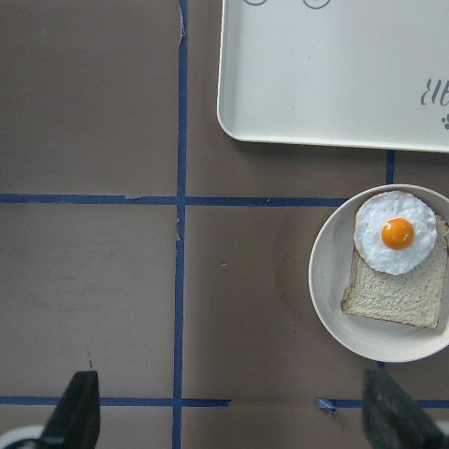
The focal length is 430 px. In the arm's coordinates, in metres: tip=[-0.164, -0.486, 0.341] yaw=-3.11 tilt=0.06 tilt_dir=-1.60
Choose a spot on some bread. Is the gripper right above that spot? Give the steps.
Bread: at (408, 298)
Spot straight below the gripper: (203, 261)
Offset right in the picture ≈ 0.233 m
Offset up in the picture ≈ -0.044 m
Picture right, in the arm's axes = (cos(yaw), sin(yaw)) = (cos(-3.11), sin(-3.11)) = (-1.000, -0.032)
Picture up, in the arm's axes = (-sin(yaw), cos(yaw)) = (0.032, -1.000)
Move = offset right × picture right + offset up × picture up = 0.233 × (-1.000, -0.032) + (-0.044) × (0.032, -1.000) = (-0.234, 0.037) m
Target = tip + move = (-0.164, -0.486) + (-0.234, 0.037) = (-0.398, -0.449) m
Distance to move = √((-0.234)² + 0.037²) = 0.237 m
Lined up (within 0.02 m)? 0.237 ≥ 0.02, so no
